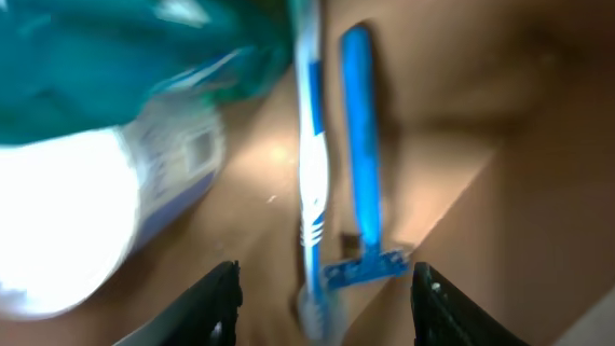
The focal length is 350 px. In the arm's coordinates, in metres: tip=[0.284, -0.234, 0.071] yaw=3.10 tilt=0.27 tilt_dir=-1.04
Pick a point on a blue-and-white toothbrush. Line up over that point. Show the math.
Blue-and-white toothbrush: at (311, 165)
Spot straight below the gripper: (349, 188)
Gap right in the picture ≈ -0.018 m
Gap up in the picture ≈ 0.012 m
Picture right, in the arm's axes = (cos(yaw), sin(yaw)) = (cos(3.10), sin(3.10)) = (-0.999, 0.042)
Picture up, in the arm's axes = (-sin(yaw), cos(yaw)) = (-0.042, -0.999)
Move = gap right · picture right + gap up · picture up = -0.018 · (-0.999, 0.042) + 0.012 · (-0.042, -0.999) = (0.017, -0.013) m
Target = tip + move = (0.284, -0.234) + (0.017, -0.013) = (0.301, -0.247) m
Distance to move = √(0.017² + (-0.013)²) = 0.021 m
Lined up already (within 0.02 m)? 0.021 ≥ 0.02, so no
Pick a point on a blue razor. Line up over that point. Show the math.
Blue razor: at (359, 188)
Spot straight below the gripper: (349, 188)
Gap right in the picture ≈ 0.005 m
Gap up in the picture ≈ 0.002 m
Picture right, in the arm's axes = (cos(yaw), sin(yaw)) = (cos(3.10), sin(3.10)) = (-0.999, 0.042)
Picture up, in the arm's axes = (-sin(yaw), cos(yaw)) = (-0.042, -0.999)
Move = gap right · picture right + gap up · picture up = 0.005 · (-0.999, 0.042) + 0.002 · (-0.042, -0.999) = (-0.005, -0.002) m
Target = tip + move = (0.284, -0.234) + (-0.005, -0.002) = (0.279, -0.236) m
Distance to move = √((-0.005)² + (-0.002)²) = 0.005 m
Lined up already (within 0.02 m)? 0.005 < 0.02, so yes
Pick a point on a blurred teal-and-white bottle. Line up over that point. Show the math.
Blurred teal-and-white bottle: at (101, 165)
Spot straight below the gripper: (349, 188)
Gap right in the picture ≈ -0.062 m
Gap up in the picture ≈ 0.029 m
Picture right, in the arm's axes = (cos(yaw), sin(yaw)) = (cos(3.10), sin(3.10)) = (-0.999, 0.042)
Picture up, in the arm's axes = (-sin(yaw), cos(yaw)) = (-0.042, -0.999)
Move = gap right · picture right + gap up · picture up = -0.062 · (-0.999, 0.042) + 0.029 · (-0.042, -0.999) = (0.061, -0.032) m
Target = tip + move = (0.284, -0.234) + (0.061, -0.032) = (0.345, -0.266) m
Distance to move = √(0.061² + (-0.032)²) = 0.069 m
Lined up already (within 0.02 m)? 0.069 ≥ 0.02, so no
